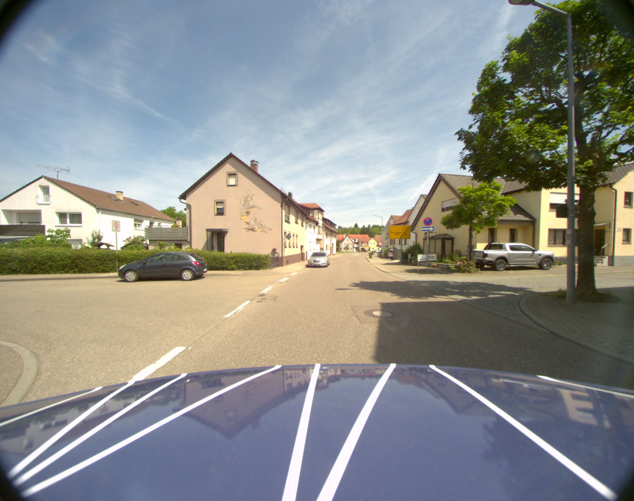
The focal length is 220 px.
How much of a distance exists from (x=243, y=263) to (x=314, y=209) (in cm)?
2678

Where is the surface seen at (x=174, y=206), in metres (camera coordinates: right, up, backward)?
(-36.41, 11.79, -56.27)

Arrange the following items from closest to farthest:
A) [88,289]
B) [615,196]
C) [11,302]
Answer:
[11,302]
[88,289]
[615,196]

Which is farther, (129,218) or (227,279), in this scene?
(129,218)

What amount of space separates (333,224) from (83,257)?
5005cm

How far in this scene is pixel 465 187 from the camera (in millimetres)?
14126

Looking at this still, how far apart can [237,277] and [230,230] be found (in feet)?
23.5

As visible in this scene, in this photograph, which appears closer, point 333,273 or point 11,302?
point 11,302

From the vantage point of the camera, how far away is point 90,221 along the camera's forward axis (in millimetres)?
21772

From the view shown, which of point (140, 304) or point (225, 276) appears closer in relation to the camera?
point (140, 304)

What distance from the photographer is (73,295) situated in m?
8.38

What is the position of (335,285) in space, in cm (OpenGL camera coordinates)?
(74, -137, -953)

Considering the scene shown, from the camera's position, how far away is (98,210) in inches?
868

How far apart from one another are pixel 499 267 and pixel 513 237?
585 cm

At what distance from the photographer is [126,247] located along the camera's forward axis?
21044 mm

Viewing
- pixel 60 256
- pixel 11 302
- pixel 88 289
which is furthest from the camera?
pixel 60 256

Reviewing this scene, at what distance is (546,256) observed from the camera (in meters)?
14.9

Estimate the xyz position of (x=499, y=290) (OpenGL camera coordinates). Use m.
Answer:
(6.70, -1.39, -8.22)

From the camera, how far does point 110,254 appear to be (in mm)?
13277

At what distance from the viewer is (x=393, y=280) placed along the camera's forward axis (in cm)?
1154

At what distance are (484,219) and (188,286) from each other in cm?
1751

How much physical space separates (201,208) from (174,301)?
46.9 ft

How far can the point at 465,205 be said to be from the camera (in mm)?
15325
